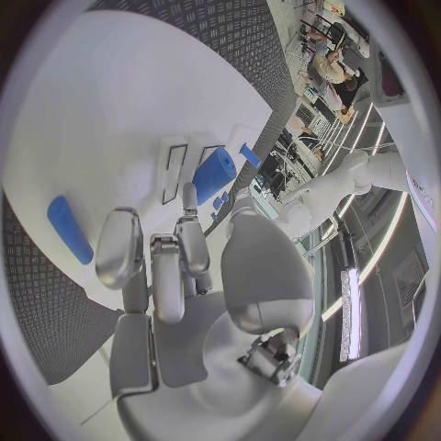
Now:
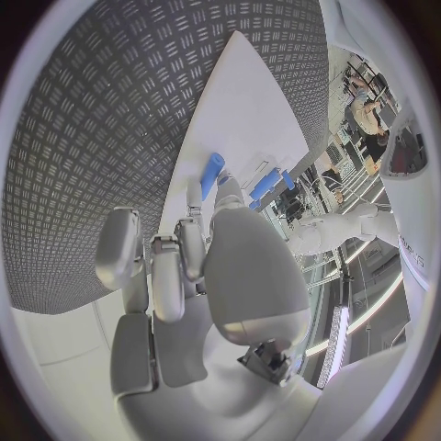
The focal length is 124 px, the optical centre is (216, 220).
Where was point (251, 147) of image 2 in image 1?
[133, 138]
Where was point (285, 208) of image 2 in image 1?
[268, 184]
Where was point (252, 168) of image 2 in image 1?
[162, 167]
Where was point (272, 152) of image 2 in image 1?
[198, 126]
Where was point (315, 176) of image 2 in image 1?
[290, 141]
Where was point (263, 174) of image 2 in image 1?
[191, 165]
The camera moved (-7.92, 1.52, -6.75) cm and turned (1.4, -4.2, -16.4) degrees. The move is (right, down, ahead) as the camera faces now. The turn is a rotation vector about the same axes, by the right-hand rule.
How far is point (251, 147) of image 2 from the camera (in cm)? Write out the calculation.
In image 1: (133, 138)
Lens distortion: too large to triangulate
Estimated depth: about 13.8 cm
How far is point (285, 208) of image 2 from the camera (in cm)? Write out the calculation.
In image 1: (268, 184)
Lens distortion: too large to triangulate
Estimated depth: about 174.8 cm
